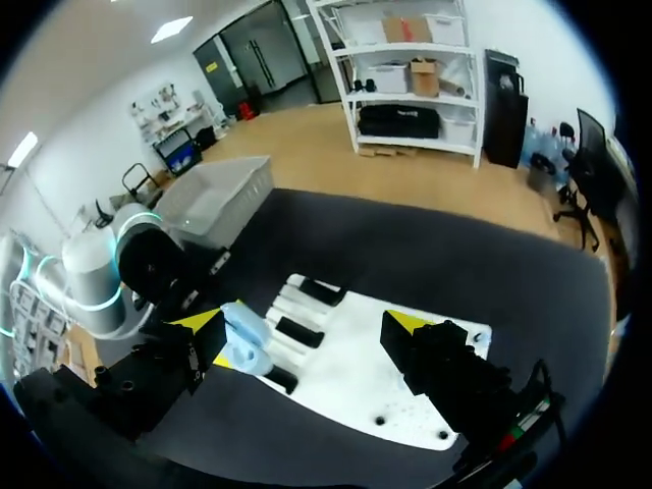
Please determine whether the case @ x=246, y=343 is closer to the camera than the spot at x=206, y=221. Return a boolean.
true
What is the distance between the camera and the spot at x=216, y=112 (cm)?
approximately 364.8 centimeters
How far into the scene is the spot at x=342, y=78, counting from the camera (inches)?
approximately 54.1 inches
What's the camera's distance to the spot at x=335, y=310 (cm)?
approximately 26.8 centimeters
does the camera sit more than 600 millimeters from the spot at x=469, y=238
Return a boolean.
false
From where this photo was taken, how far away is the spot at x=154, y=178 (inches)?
approximately 107.5 inches
